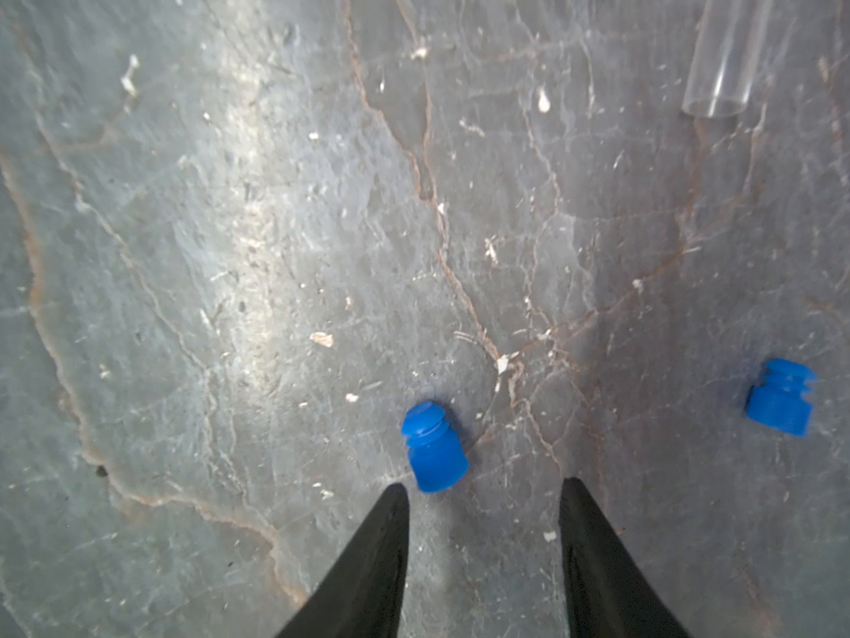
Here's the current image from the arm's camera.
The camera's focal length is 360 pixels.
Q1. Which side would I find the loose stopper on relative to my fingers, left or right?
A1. left

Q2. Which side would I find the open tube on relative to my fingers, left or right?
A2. right

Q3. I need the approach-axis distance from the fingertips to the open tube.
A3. ~5.6 cm

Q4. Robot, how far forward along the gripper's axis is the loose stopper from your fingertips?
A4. ~1.6 cm

